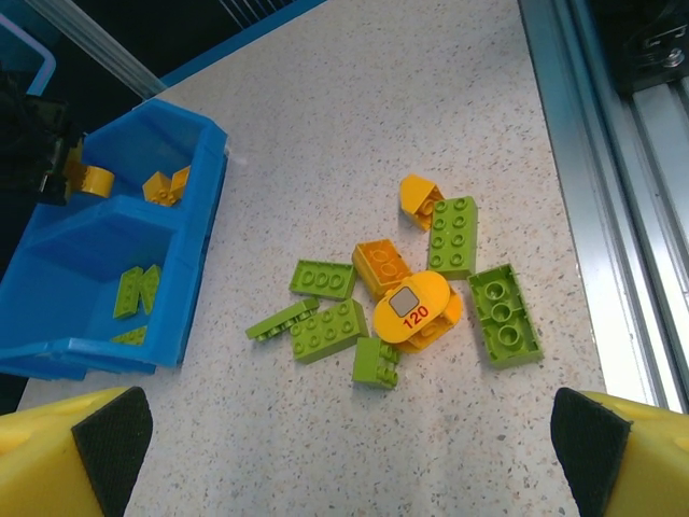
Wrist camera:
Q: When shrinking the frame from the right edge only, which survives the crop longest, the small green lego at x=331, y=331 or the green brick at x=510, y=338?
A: the small green lego
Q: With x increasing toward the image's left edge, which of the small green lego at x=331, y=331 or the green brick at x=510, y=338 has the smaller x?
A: the green brick
